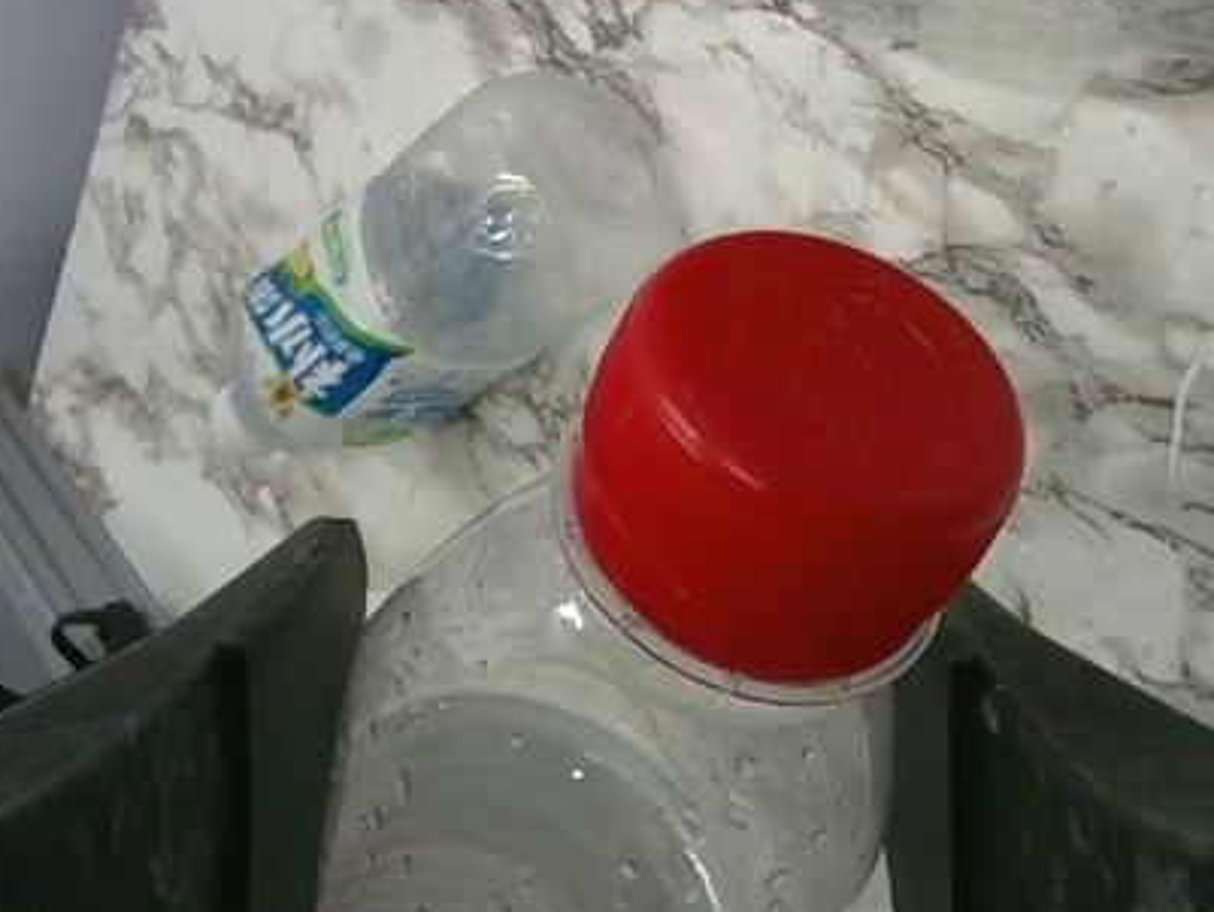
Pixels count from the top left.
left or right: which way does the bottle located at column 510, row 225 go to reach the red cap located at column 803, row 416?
right
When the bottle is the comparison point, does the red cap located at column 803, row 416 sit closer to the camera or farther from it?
closer
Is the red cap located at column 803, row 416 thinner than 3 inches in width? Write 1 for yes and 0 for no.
1
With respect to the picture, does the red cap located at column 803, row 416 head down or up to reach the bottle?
up
